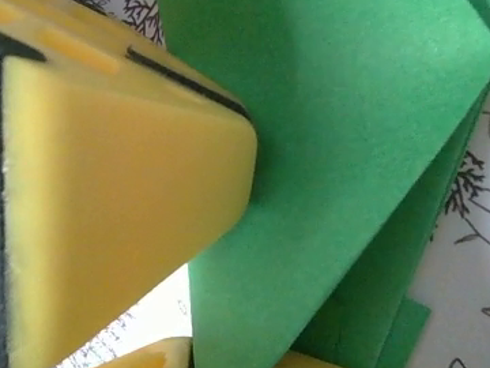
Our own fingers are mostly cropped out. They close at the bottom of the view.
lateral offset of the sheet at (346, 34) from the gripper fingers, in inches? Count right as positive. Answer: 0.7
